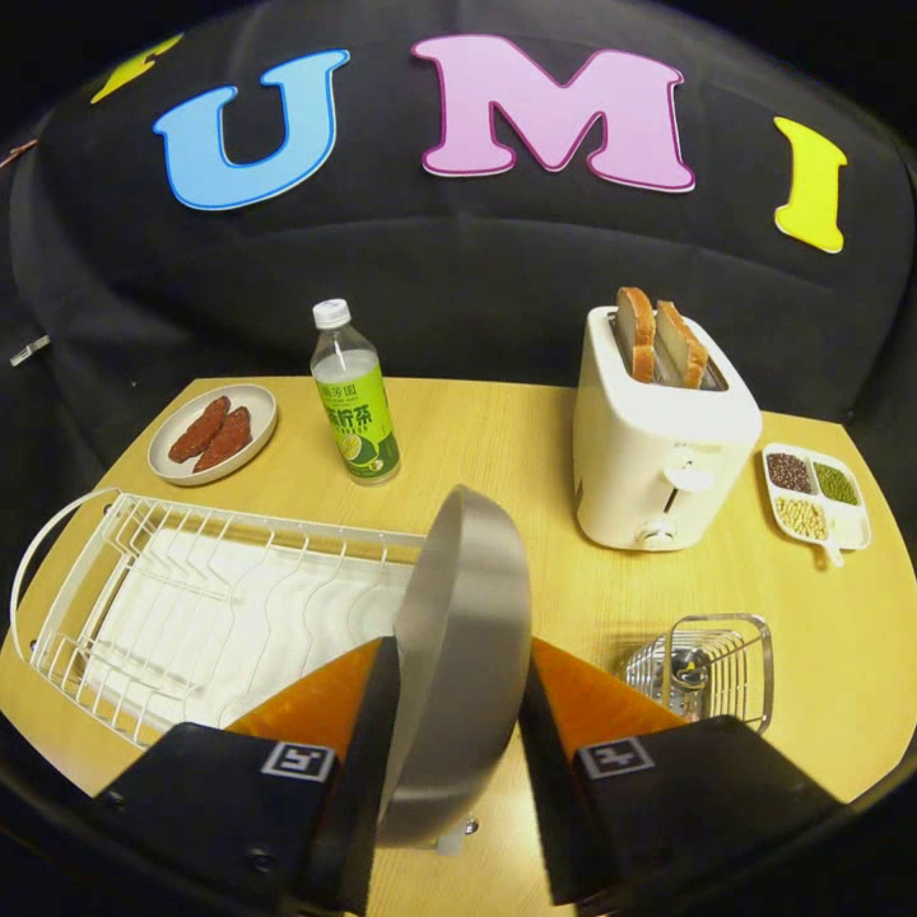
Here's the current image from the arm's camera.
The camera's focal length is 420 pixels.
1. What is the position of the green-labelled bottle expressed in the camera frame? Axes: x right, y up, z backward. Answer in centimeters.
-8.7, 7.7, -33.6
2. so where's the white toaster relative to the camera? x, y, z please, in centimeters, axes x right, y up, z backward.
12.8, 2.6, -24.5
